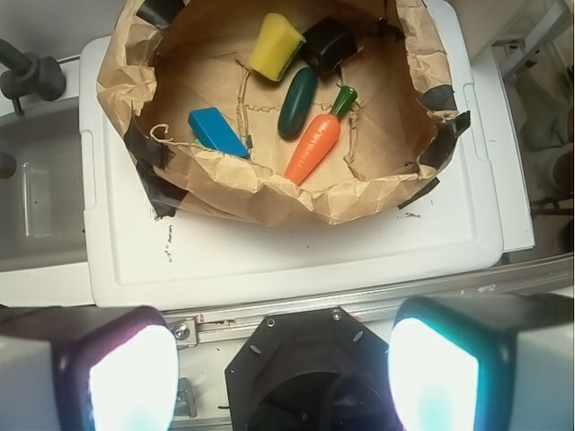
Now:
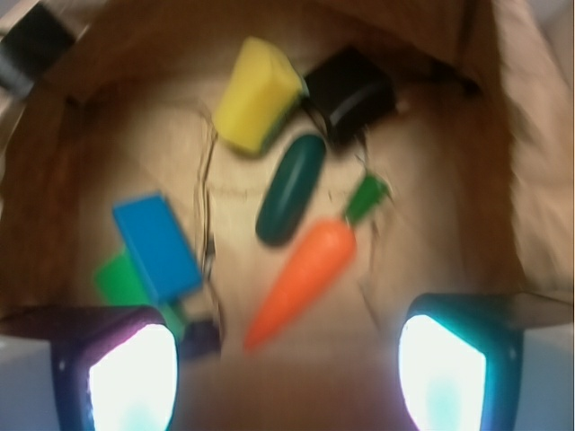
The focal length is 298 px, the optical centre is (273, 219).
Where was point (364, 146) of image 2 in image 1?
[340, 77]
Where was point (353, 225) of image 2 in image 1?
[339, 119]
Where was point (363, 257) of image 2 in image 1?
[345, 141]
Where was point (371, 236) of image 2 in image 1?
[349, 128]
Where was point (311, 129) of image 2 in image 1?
[307, 67]
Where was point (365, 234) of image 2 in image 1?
[345, 126]
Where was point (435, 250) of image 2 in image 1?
[388, 134]
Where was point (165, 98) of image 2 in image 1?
[213, 54]
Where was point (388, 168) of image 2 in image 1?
[356, 88]
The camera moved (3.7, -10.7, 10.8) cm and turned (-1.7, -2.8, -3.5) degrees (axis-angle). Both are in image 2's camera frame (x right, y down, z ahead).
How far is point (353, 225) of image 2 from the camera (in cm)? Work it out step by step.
Same point in image 1: (339, 119)
Lens distortion: small
Without the rotation = (339, 119) rotated by (1.7, 2.8, 3.5) degrees = (362, 113)
Shift in y = 113 − 225 = -112 px
Pixels from centre = 113 − 219 = -106 px
Depth = (focal length × move down − pixels from centre × move ahead) / shift = (298 × (-10.7) − (-106) × 10.8) / (-112) = (-3188.6 − (-1144.8)) / (-112) = -2043.8 / (-112) = 18.2 cm
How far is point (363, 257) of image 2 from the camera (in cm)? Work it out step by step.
Same point in image 1: (345, 141)
Lens distortion: small
Without the rotation = (345, 141) rotated by (1.7, 2.8, 3.5) degrees = (366, 135)
Shift in y = 135 − 257 = -122 px
Pixels from centre = 135 − 219 = -84 px
Depth = (focal length × move down − pixels from centre × move ahead) / shift = (298 × (-10.7) − (-84) × 10.8) / (-122) = (-3188.6 − (-907.2)) / (-122) = -2281.4 / (-122) = 18.7 cm
